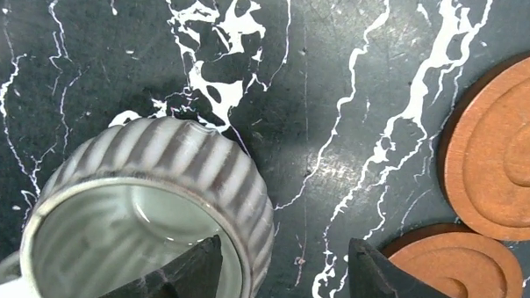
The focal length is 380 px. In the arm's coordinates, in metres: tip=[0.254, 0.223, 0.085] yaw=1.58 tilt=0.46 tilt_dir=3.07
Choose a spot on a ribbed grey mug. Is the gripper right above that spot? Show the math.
Ribbed grey mug: at (157, 187)
Going straight down, the gripper lands at: (281, 181)
Gap right in the image ~ -0.041 m
Gap up in the image ~ 0.028 m
Image right, in the arm's axes = (cos(yaw), sin(yaw)) = (cos(1.58), sin(1.58)) = (-0.009, 1.000)
Image up, in the arm's axes = (-sin(yaw), cos(yaw)) = (-1.000, -0.009)
Move = gap right * image right + gap up * image up = -0.041 * (-0.009, 1.000) + 0.028 * (-1.000, -0.009) = (-0.028, -0.041) m
Goal = tip + move = (0.254, 0.223) + (-0.028, -0.041) = (0.226, 0.182) m
Length of the move = sqrt((-0.028)**2 + (-0.041)**2) = 0.050 m
Lined up (within 0.02 m)? 0.050 >= 0.02, so no
